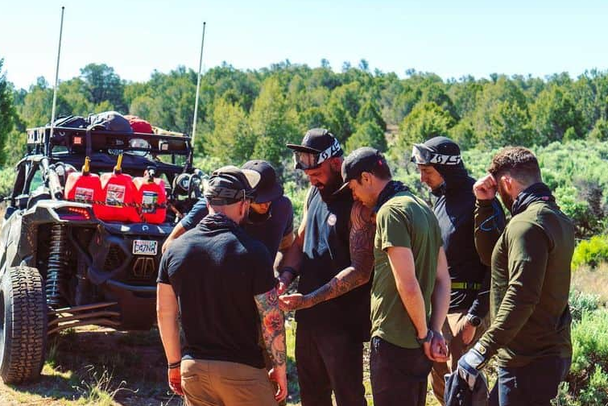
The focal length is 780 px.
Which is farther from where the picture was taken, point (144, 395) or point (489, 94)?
point (489, 94)

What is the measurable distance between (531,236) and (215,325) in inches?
58.0

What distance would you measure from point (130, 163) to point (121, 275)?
1700 millimetres

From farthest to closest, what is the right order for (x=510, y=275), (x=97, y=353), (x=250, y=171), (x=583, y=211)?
(x=583, y=211) > (x=97, y=353) > (x=250, y=171) > (x=510, y=275)

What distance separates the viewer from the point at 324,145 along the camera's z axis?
449 centimetres

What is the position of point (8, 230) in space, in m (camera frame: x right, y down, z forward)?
(-2.93, 0.28, 7.80)

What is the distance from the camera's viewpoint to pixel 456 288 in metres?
4.60

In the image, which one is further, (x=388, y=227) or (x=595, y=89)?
(x=595, y=89)

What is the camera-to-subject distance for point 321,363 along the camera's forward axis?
14.5 ft

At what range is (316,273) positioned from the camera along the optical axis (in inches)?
175

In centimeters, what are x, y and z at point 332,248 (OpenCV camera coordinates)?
(16, 26, 442)

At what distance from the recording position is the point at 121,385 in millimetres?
6779

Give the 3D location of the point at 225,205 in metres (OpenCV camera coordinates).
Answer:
(-0.37, 0.01, 3.69)

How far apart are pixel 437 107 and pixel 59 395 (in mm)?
48442

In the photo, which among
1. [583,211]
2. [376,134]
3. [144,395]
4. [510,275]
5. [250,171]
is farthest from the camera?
[376,134]

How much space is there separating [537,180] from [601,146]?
28.9m

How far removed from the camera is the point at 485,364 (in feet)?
12.0

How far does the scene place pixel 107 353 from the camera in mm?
7853

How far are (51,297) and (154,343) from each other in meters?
1.76

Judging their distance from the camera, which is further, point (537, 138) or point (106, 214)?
point (537, 138)

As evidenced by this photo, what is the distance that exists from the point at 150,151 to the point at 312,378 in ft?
13.1

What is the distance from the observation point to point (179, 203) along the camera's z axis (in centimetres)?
770

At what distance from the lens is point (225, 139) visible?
132ft
